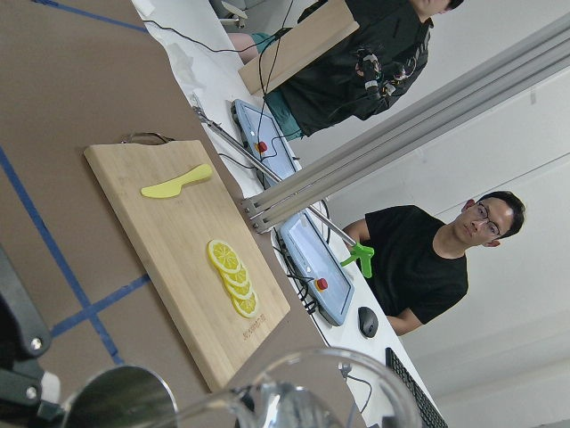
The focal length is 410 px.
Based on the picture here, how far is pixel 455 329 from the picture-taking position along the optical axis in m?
2.64

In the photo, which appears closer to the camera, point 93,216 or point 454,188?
point 93,216

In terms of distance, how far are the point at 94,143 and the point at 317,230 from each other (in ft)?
2.54

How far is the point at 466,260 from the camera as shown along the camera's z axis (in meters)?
1.71

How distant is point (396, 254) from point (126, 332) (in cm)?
142.9

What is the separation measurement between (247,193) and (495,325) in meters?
2.20

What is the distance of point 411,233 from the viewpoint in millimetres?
1713

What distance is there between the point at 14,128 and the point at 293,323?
1.641 ft

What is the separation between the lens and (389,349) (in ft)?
4.28

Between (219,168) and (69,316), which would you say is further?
(219,168)

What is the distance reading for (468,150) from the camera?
237.4cm

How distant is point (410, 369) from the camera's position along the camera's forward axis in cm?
140.3

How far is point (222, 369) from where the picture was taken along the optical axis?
50.1 cm

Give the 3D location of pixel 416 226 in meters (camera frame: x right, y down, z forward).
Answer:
(0.543, 0.056, 1.718)

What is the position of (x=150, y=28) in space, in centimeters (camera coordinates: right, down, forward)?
(-32.9, -44.4, 99.5)

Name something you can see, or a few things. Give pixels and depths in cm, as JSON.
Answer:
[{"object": "jigger", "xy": [120, 397], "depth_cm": 21.1}]

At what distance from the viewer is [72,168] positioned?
47.5cm
